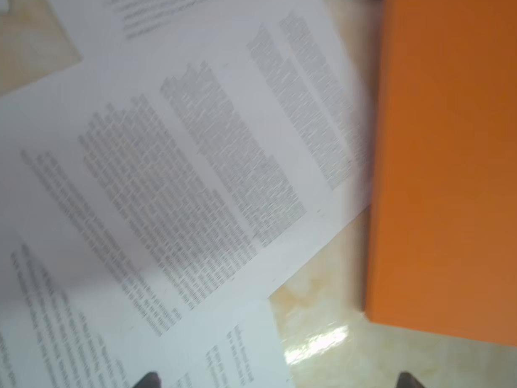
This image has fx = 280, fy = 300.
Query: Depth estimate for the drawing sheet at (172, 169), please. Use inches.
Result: ~8.3 inches
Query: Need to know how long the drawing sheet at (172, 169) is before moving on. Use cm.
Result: ~29.1 centimeters
